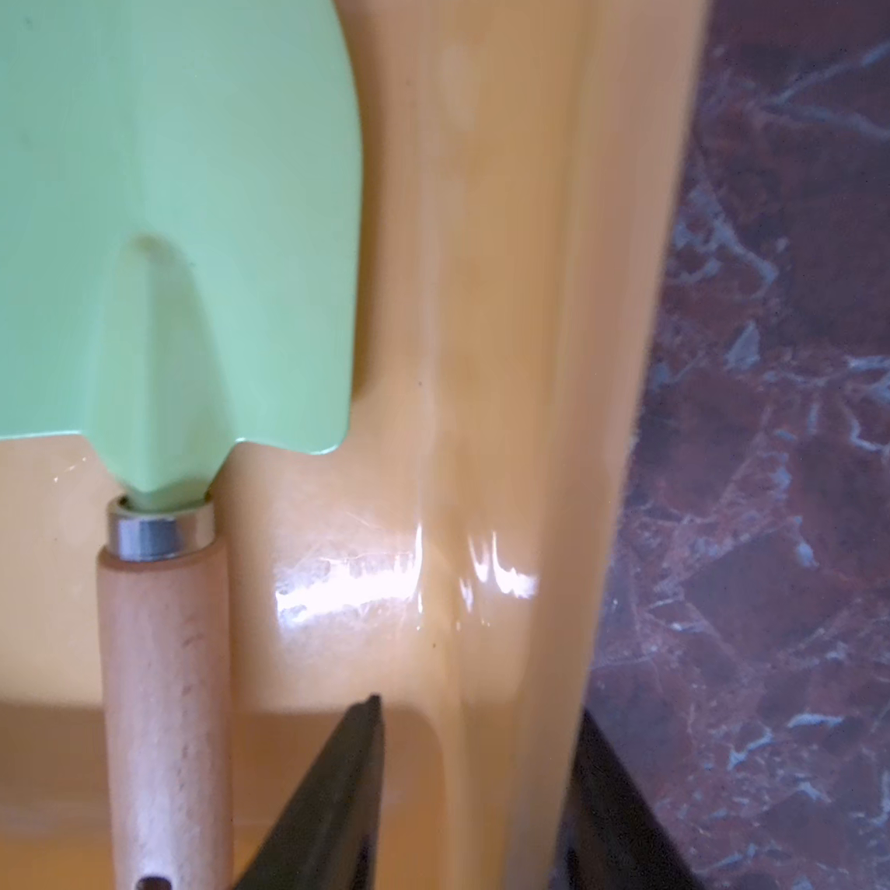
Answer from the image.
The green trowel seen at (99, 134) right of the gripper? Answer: no
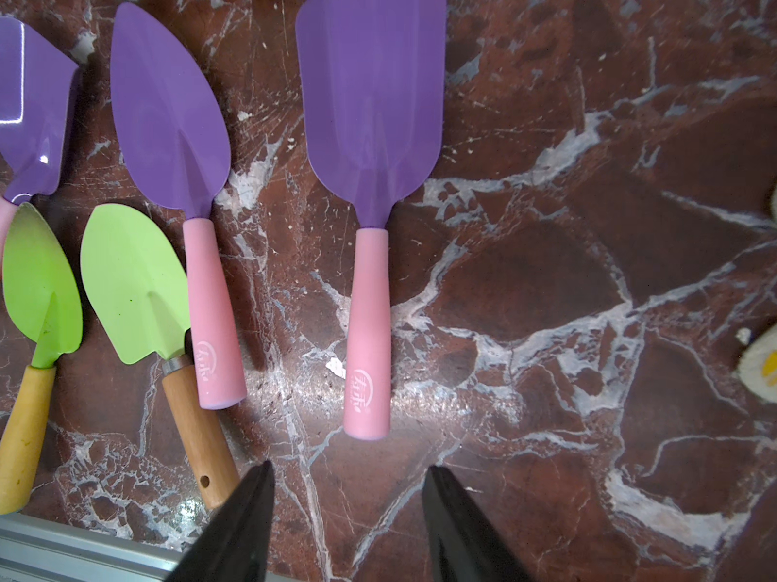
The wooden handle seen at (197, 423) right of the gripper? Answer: no
